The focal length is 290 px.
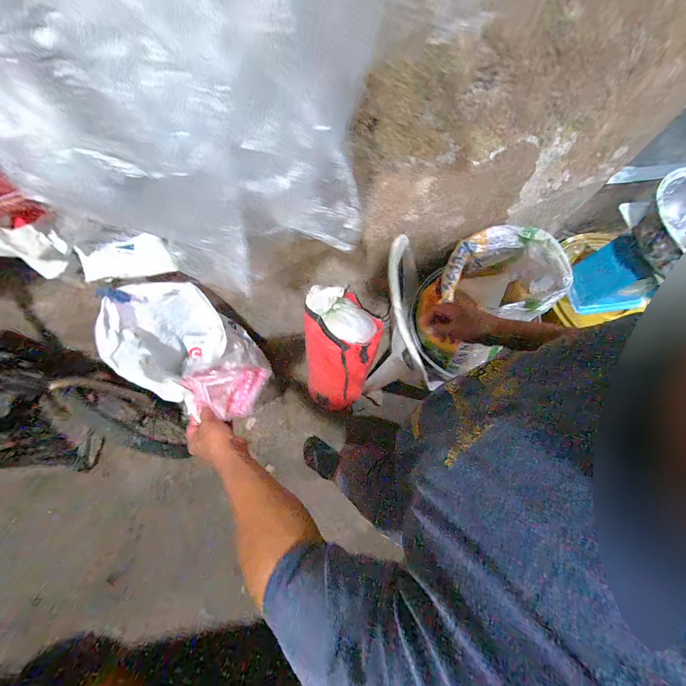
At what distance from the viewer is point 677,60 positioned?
507 mm

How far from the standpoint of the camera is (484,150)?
2.018 ft

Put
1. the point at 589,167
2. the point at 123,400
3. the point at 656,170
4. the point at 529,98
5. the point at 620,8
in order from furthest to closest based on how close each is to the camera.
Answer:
1. the point at 123,400
2. the point at 656,170
3. the point at 589,167
4. the point at 529,98
5. the point at 620,8

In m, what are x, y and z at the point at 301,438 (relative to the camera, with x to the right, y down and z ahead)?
(-0.200, 0.458, 1.402)

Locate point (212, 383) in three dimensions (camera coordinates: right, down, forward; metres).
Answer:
(-0.209, 0.065, 0.470)

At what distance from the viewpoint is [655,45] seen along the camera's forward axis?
48.1 centimetres

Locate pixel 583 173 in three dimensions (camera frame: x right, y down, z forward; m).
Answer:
(0.582, -0.412, 0.710)

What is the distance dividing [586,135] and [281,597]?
0.964 m

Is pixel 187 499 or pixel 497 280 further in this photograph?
pixel 187 499

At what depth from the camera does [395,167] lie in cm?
61.2

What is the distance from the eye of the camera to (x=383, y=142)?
55.8 cm

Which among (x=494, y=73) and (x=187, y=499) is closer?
(x=494, y=73)

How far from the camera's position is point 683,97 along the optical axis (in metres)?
0.565

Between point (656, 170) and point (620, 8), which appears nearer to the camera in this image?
point (620, 8)

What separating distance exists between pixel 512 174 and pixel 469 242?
0.183 metres

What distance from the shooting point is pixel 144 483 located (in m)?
1.094

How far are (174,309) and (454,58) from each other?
102.6cm

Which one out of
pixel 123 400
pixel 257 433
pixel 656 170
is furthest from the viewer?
pixel 257 433

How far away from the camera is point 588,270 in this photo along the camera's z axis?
0.904m

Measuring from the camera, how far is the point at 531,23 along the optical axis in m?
0.413

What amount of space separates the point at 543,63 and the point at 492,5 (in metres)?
0.185

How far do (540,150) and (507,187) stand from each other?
0.095 meters

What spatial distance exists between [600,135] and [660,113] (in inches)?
4.05
